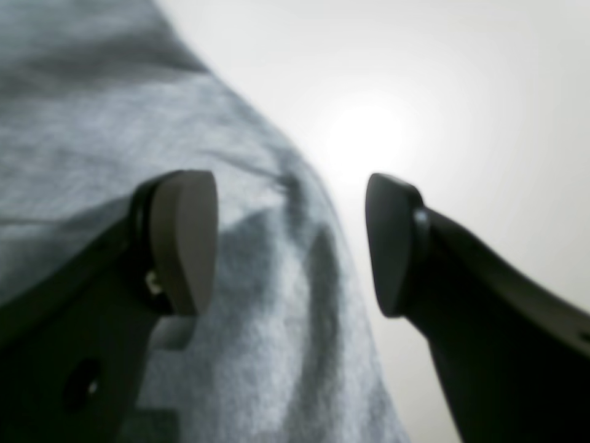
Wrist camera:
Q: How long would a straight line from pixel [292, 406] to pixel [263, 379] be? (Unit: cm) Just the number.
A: 1.8
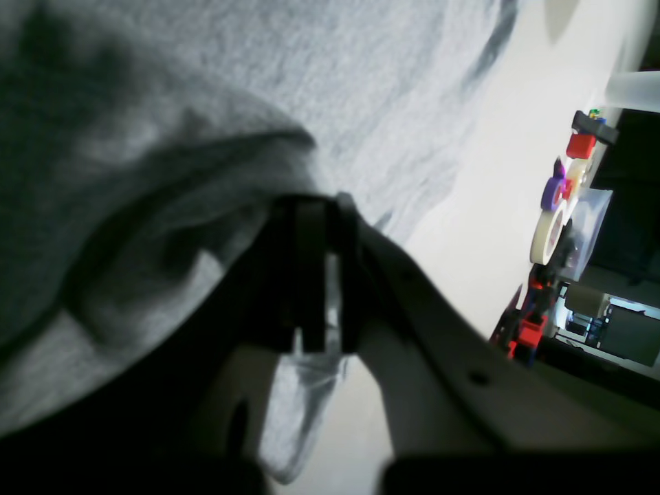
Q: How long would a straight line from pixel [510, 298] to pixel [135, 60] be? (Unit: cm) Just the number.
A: 64.6
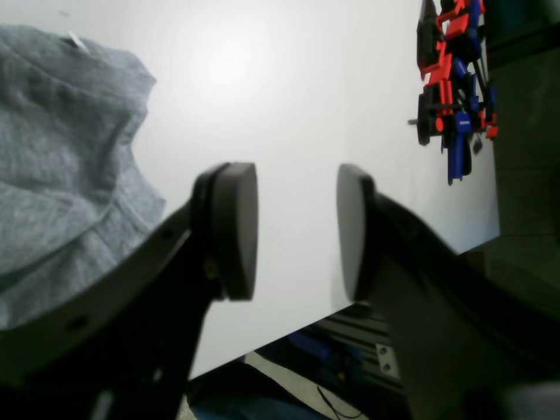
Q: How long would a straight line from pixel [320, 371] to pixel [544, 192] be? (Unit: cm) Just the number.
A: 179.0
